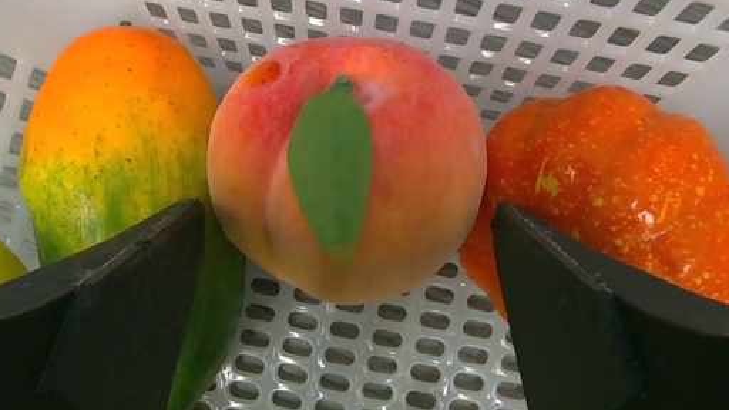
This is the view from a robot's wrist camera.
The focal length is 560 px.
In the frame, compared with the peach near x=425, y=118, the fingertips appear lower.
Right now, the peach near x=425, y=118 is 4.0 centimetres from the gripper tips.
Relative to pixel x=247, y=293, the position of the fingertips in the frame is higher.
